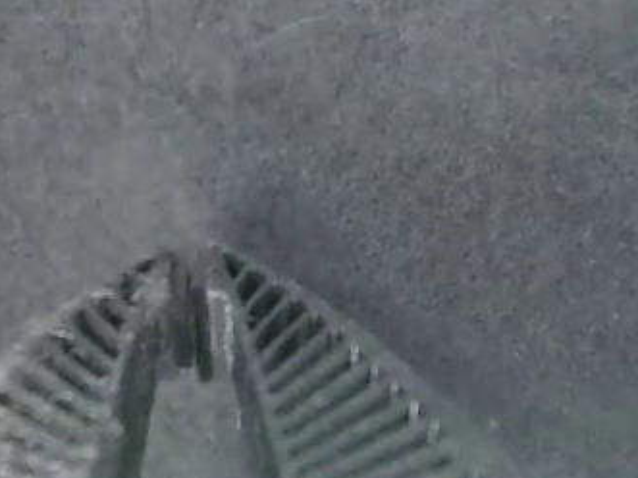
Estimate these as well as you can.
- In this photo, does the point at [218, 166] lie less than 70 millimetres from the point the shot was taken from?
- Nope
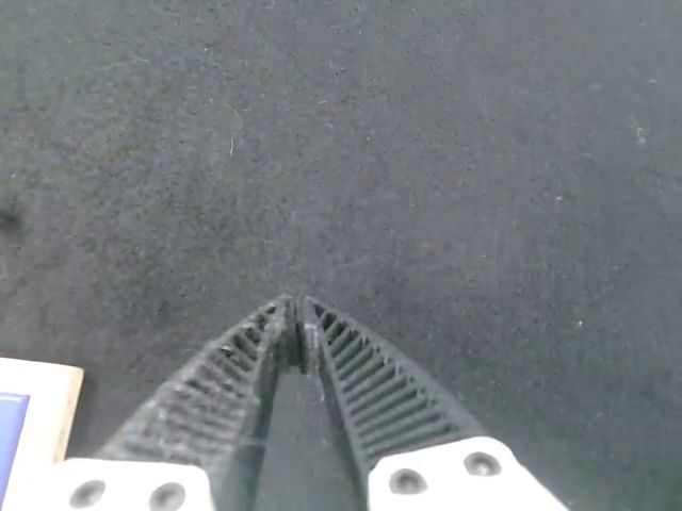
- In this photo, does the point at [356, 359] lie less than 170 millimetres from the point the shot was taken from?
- Yep
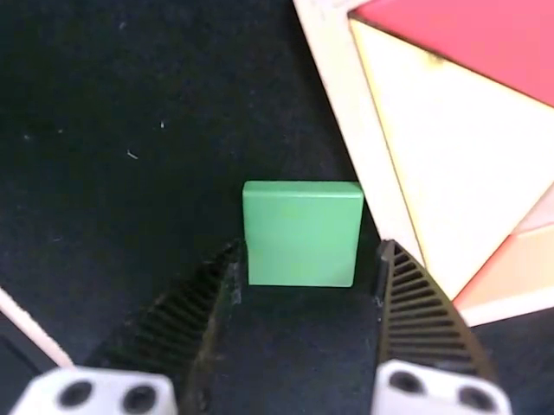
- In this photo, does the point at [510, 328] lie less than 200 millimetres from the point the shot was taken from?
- Yep
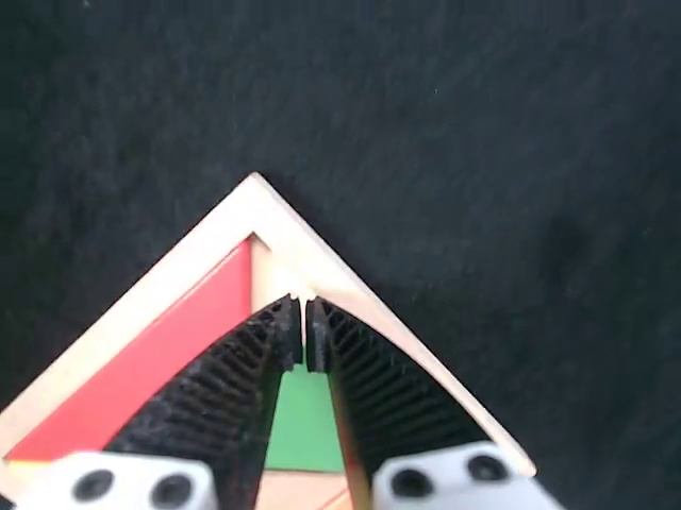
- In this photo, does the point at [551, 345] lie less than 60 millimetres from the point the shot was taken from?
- Nope
